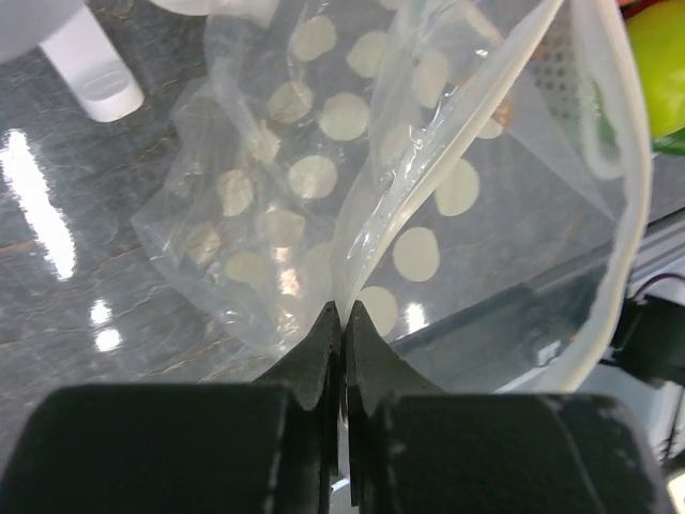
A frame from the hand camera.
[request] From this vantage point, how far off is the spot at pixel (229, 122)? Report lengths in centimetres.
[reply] Around 26.9 centimetres.
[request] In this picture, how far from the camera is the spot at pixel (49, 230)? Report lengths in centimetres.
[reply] Around 24.4 centimetres.
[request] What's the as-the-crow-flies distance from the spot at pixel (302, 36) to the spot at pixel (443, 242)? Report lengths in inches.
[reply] Around 8.4 inches.
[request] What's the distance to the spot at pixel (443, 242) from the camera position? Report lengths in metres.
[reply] Around 0.393 metres.
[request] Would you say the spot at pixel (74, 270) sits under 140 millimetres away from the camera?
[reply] No.
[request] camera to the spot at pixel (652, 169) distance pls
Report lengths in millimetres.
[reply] Around 517 millimetres.
